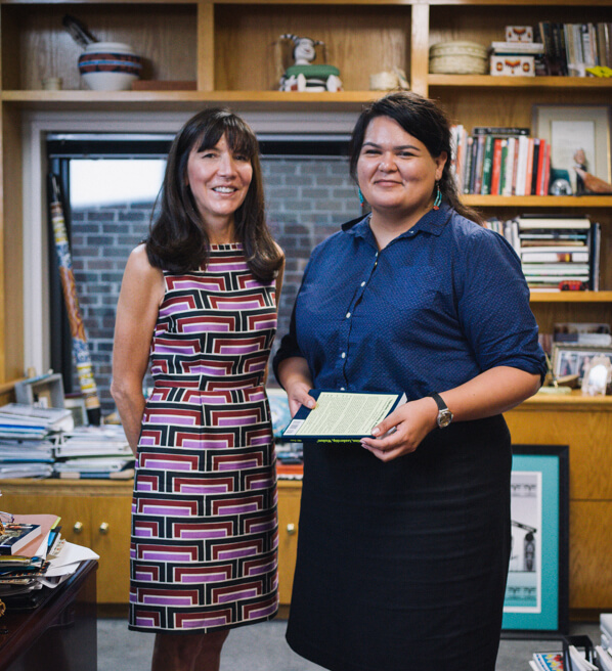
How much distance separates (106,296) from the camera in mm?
3354

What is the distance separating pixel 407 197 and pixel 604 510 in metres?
1.85

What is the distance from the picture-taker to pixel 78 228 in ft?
11.0

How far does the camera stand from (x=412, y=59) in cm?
291

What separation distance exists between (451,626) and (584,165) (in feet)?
7.33

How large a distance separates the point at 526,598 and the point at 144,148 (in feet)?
7.78

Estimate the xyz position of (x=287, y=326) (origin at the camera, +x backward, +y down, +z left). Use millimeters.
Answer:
(-3348, -38, 83)

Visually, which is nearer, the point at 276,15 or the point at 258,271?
the point at 258,271

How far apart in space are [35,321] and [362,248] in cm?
214

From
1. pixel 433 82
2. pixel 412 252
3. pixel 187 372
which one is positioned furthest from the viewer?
pixel 433 82

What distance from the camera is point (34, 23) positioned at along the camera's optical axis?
3.16 meters

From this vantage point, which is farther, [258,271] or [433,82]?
[433,82]

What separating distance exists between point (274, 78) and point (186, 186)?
5.06 feet

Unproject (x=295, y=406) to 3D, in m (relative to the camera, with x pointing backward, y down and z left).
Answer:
(-1.51, 0.14, 0.02)

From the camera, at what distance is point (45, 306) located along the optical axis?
10.9 feet

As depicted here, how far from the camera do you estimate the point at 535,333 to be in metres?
1.36

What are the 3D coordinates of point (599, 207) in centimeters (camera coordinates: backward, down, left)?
(-313, -53, -120)

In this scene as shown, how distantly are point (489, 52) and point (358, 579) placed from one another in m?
2.33

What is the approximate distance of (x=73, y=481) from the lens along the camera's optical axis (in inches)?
109

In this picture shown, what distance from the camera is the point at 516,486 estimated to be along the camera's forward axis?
9.16ft

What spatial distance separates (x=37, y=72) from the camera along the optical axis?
10.5ft

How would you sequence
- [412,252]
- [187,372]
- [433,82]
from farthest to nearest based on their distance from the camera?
[433,82]
[187,372]
[412,252]

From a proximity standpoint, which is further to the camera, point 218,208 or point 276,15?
point 276,15
